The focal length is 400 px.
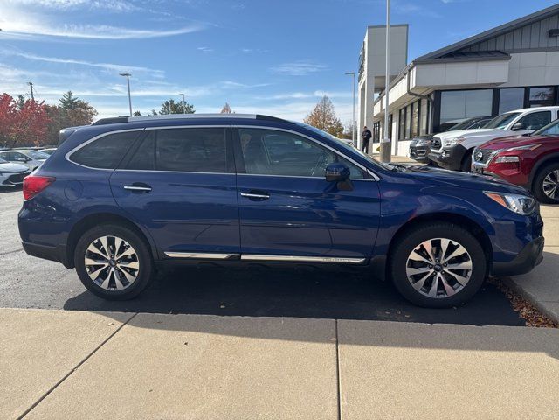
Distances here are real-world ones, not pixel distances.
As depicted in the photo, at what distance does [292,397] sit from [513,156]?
6.92m

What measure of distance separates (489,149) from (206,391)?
7.75 meters

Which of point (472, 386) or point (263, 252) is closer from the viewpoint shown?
point (472, 386)

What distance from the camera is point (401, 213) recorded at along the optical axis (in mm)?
3432

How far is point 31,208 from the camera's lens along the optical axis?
3842 millimetres

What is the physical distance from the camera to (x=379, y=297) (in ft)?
12.8

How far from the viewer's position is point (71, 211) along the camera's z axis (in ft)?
12.3

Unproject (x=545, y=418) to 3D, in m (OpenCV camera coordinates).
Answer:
(1.46, 1.14, 2.19)

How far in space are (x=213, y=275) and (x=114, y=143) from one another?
1805mm

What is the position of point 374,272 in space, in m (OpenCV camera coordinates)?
(0.86, 0.57, 3.63)

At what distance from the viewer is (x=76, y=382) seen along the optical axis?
8.59 ft

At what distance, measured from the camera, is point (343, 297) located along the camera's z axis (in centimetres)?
395

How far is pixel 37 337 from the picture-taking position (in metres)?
3.18

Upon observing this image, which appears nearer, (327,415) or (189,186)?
(327,415)

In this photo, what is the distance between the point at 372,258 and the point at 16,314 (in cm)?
323

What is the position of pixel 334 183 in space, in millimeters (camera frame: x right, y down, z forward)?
(486, -233, 3488)

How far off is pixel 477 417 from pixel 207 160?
283 centimetres

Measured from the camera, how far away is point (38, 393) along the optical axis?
252cm

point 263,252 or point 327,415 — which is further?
point 263,252

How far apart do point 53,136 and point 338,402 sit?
69.9 meters

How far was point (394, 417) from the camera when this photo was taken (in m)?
2.24
